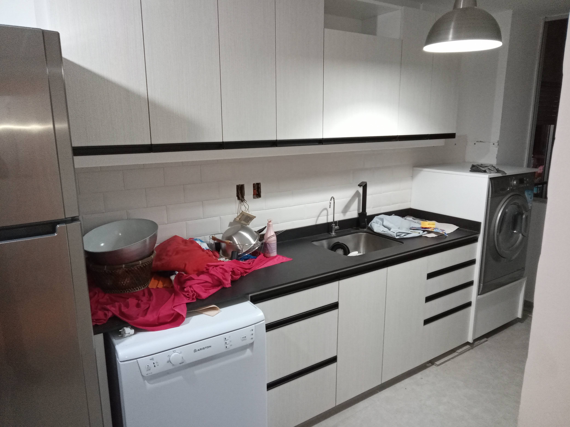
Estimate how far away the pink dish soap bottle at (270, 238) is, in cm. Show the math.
Opposite edges: (269, 219), (269, 257)
Real span ≈ 21.2 cm
Span in pixels = 257 − 219 = 38 px
Focal length ≈ 460 px
Distance from the camera = focal length × real span ÷ span in pixels = 460 × 21.2 ÷ 38 = 256.6 cm
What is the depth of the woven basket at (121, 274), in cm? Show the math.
Opposite edges: (87, 264), (155, 255)
Real span ≈ 31.5 cm
Span in pixels = √((155 − 87)² + (264 − 255)²) = 69 px
Distance from the camera = focal length × real span ÷ span in pixels = 460 × 31.5 ÷ 69 = 210.0 cm
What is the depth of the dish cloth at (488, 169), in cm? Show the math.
Opposite edges: (469, 169), (505, 172)
Real span ≈ 25.4 cm
Span in pixels = √((505 − 469)² + (172 − 169)²) = 36 px
Distance from the camera = focal length × real span ÷ span in pixels = 460 × 25.4 ÷ 36 = 324.6 cm
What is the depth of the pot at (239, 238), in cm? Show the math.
Opposite edges: (219, 237), (259, 237)
Real span ≈ 21.6 cm
Span in pixels = 259 − 219 = 40 px
Distance from the camera = focal length × real span ÷ span in pixels = 460 × 21.6 ÷ 40 = 248.4 cm
